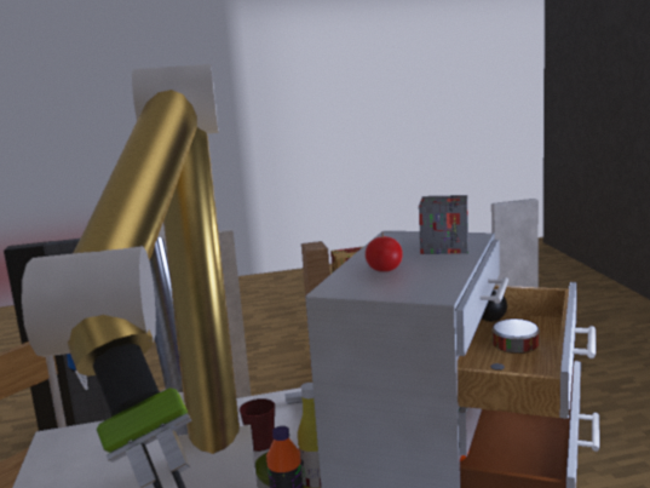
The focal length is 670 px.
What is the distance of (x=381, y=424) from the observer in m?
1.089

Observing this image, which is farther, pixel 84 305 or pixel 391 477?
pixel 391 477

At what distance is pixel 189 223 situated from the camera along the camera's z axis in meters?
1.026

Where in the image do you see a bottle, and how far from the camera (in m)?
(285, 476), 1.204 m

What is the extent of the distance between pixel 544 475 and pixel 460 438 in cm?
19.5

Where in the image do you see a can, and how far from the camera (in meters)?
(516, 337), 1.194 meters

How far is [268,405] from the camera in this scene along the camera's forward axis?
148.7cm

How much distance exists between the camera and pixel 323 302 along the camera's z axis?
1069 mm

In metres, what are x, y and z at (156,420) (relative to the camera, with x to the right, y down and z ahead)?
(-0.169, 0.177, 0.678)

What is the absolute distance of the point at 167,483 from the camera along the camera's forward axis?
136.6 centimetres

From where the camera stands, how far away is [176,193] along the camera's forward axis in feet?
3.352

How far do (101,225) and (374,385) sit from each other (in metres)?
0.514

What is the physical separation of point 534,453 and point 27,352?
6.252 feet

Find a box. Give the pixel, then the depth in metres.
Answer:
[443, 224], 1.242 metres

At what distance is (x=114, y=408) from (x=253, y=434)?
2.615 feet

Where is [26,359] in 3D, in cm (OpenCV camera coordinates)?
(-107.4, 41.3, 243.5)

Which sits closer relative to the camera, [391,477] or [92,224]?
[92,224]

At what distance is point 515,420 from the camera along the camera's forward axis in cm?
130.8

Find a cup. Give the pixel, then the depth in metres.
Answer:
(259, 423), 1.426 metres

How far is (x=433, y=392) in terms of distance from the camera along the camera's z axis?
40.92 inches
